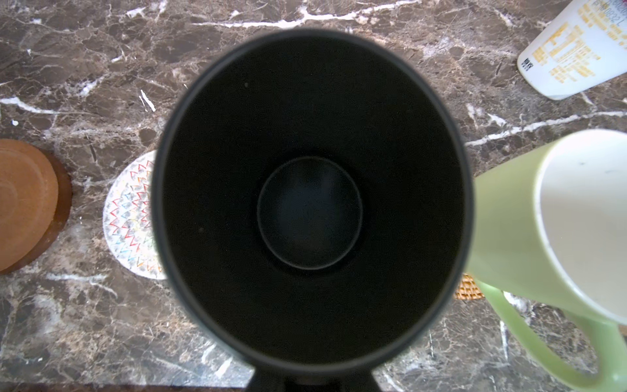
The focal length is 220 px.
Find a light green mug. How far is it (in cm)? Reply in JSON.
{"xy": [508, 231], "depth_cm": 11.1}
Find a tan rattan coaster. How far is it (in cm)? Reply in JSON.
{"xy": [469, 288], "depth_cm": 19.2}
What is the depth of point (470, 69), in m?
0.241
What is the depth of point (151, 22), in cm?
23.2
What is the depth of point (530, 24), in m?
0.256
